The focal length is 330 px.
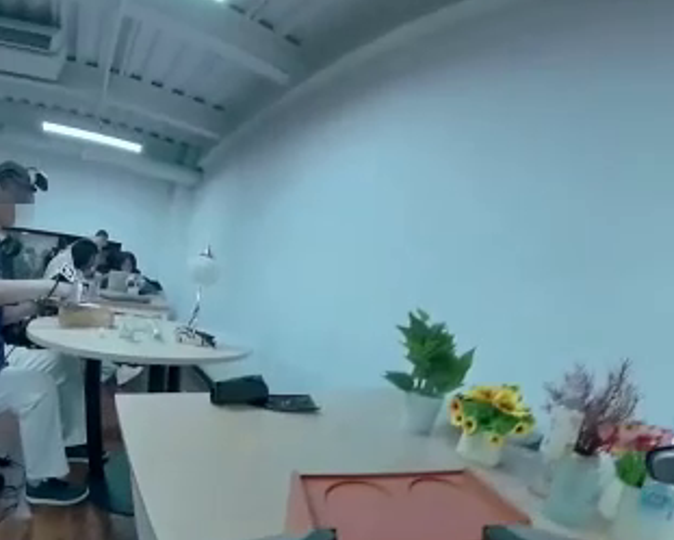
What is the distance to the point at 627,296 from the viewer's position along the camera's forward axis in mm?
793

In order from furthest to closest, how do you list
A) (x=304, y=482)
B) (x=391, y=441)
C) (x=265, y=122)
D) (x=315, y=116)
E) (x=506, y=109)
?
(x=265, y=122), (x=315, y=116), (x=506, y=109), (x=391, y=441), (x=304, y=482)

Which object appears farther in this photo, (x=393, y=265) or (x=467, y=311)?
(x=393, y=265)

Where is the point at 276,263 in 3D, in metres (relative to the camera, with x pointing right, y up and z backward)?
(-0.455, 0.055, -2.570)

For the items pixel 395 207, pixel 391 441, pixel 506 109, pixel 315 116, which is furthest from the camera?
pixel 315 116

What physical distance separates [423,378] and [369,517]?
21.40 inches

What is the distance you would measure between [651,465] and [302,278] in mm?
2156

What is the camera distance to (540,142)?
1.168 meters

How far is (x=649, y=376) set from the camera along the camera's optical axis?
0.669 metres

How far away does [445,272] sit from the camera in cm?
137.2

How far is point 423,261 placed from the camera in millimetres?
1483

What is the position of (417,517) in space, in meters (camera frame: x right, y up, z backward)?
(0.074, -0.251, -0.262)

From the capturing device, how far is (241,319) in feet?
9.489

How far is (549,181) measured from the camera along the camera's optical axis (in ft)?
3.621

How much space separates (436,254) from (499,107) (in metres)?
0.727

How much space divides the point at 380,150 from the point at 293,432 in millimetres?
1669

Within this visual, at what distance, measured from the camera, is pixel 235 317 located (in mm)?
3016

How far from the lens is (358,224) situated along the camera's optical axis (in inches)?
74.96

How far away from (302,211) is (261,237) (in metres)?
0.606

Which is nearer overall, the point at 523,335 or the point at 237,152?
the point at 523,335

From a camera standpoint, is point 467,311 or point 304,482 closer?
point 304,482

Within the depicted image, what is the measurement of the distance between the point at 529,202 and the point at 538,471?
38.86 inches

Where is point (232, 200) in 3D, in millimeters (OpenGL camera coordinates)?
(-1093, 750, -3635)
